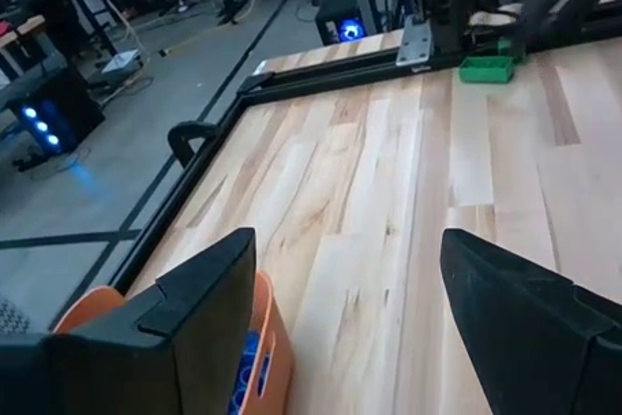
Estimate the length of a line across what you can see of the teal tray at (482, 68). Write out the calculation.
Real span ≈ 6.8 cm
Opposite edges: (460, 69), (513, 69)
Span in the image = 513 - 460 = 53 px
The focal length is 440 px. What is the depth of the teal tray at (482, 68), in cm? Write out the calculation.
Distance from the camera = focal length · real span / span in the image = 440 · 6.8 / 53 = 56.5 cm
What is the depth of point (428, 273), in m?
0.40
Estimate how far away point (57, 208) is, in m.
2.75
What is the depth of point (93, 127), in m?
3.68
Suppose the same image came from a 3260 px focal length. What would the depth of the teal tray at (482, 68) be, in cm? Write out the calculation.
Distance from the camera = focal length · real span / span in the image = 3260 · 6.8 / 53 = 418.3 cm
